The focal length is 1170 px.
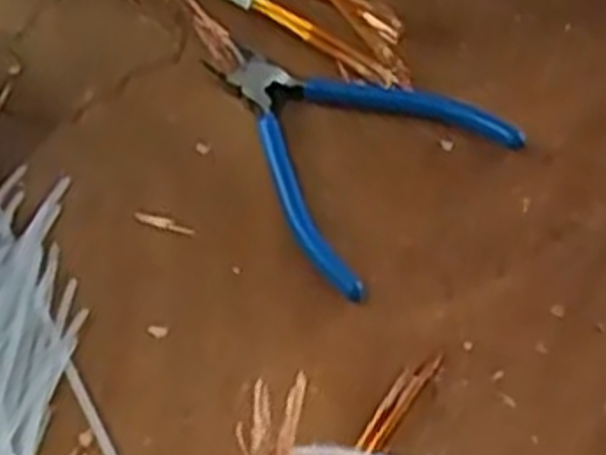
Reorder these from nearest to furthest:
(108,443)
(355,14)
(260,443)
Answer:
(260,443) < (108,443) < (355,14)

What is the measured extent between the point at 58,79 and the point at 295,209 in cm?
13.8

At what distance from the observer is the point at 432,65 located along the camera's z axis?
56.1 centimetres

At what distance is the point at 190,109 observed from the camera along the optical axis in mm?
556

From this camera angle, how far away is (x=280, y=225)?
0.51 metres

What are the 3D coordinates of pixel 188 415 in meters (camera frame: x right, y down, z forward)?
(-0.045, 0.074, 0.466)

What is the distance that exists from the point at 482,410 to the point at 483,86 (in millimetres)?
164

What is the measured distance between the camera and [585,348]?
481 mm

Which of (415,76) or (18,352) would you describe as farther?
(415,76)

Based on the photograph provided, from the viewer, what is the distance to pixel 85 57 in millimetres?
577

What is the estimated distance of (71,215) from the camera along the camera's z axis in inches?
20.69

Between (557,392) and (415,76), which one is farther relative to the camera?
(415,76)

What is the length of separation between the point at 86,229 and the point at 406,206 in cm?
14.0

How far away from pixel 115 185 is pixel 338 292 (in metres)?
0.12

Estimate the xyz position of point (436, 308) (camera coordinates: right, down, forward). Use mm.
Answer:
(56, 34, 490)

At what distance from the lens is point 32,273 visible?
1.640ft

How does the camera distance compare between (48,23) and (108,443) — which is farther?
(48,23)

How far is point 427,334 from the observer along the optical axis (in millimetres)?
484

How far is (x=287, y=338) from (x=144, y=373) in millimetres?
59

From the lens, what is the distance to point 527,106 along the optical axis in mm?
544

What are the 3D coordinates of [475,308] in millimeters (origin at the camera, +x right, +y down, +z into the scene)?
(72, 34, 489)

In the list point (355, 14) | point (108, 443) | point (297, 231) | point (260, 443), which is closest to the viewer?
point (260, 443)

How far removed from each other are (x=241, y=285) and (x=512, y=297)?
0.377 ft
